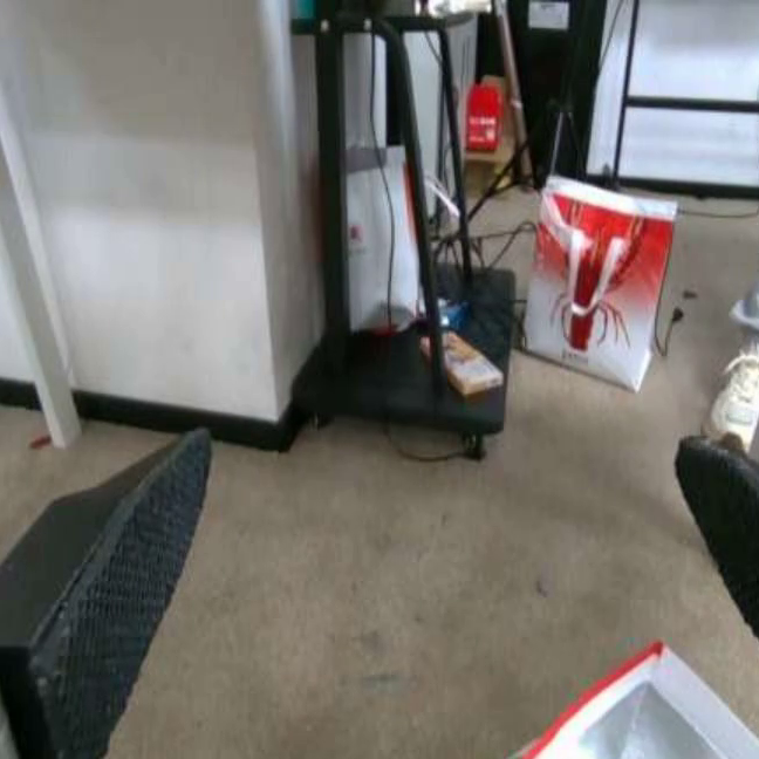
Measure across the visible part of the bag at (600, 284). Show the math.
Physical size ≈ 27.7 cm
Edges: (533, 272), (660, 295)
Size in pixels = √((660 − 533)² + (295 − 272)²) = 129 px
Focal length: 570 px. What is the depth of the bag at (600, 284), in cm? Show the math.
Depth = focal length × physical size ÷ size in pixels = 570 × 27.7 ÷ 129 = 122.4 cm
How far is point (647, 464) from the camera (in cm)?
108.8
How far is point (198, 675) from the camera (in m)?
0.743
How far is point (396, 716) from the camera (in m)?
0.701
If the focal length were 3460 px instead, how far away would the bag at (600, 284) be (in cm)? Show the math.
Depth = focal length × physical size ÷ size in pixels = 3460 × 27.7 ÷ 129 = 743.0 cm
